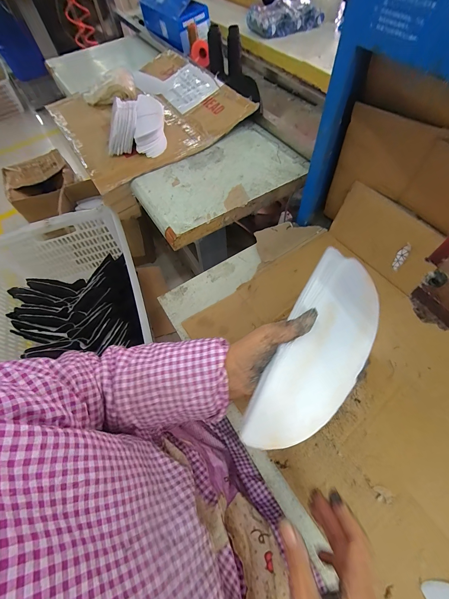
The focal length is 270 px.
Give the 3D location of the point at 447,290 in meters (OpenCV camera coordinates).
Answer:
(0.131, -0.006, 0.156)

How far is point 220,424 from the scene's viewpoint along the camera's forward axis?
542 mm

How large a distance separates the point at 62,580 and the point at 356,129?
624mm

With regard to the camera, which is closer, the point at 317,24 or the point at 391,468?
the point at 391,468

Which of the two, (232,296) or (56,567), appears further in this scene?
(232,296)

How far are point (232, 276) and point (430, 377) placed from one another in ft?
1.285

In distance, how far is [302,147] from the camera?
716 mm

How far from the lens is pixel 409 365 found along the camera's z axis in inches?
17.67

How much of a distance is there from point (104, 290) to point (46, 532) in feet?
2.057

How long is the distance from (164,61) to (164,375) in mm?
1109

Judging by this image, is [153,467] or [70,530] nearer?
[70,530]

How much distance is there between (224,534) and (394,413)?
298mm

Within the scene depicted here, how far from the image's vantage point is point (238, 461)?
0.532m

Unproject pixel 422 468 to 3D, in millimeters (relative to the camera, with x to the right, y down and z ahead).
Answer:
(282, 241, 379)

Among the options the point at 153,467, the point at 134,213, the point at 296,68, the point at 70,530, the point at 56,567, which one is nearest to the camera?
the point at 56,567

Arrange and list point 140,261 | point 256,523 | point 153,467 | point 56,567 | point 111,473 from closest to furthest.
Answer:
1. point 56,567
2. point 111,473
3. point 153,467
4. point 256,523
5. point 140,261

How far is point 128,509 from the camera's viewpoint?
227mm

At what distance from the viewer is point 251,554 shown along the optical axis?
1.218 feet

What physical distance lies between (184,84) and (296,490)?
1.077m

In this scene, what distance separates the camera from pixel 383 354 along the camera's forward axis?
17.95 inches

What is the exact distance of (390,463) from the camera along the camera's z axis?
381mm

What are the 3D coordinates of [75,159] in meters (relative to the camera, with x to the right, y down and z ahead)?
(-1.150, -1.075, 2.051)

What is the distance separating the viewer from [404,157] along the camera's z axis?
41.9cm
